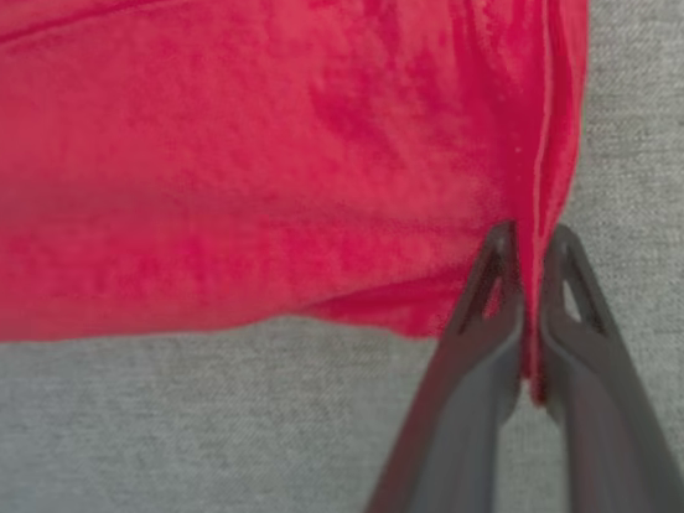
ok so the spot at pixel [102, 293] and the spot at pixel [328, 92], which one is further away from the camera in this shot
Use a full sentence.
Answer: Of the spot at pixel [102, 293] and the spot at pixel [328, 92], the one farther from the camera is the spot at pixel [102, 293].
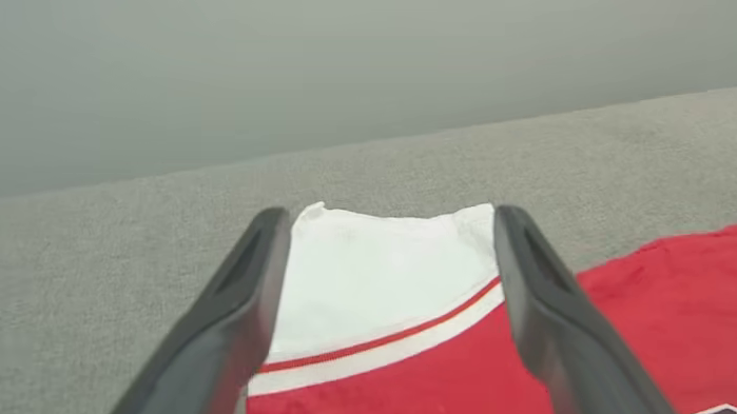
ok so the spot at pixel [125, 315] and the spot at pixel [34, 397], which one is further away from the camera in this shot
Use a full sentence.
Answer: Of the spot at pixel [125, 315] and the spot at pixel [34, 397], the one farther from the camera is the spot at pixel [125, 315].
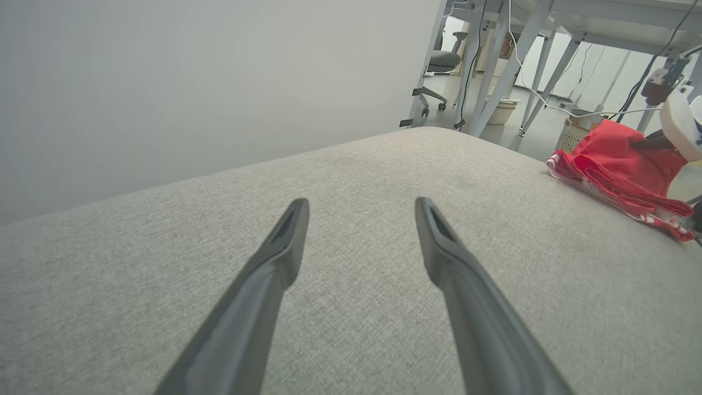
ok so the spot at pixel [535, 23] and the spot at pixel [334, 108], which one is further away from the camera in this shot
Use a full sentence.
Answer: Of the spot at pixel [535, 23] and the spot at pixel [334, 108], the one farther from the camera is the spot at pixel [535, 23].
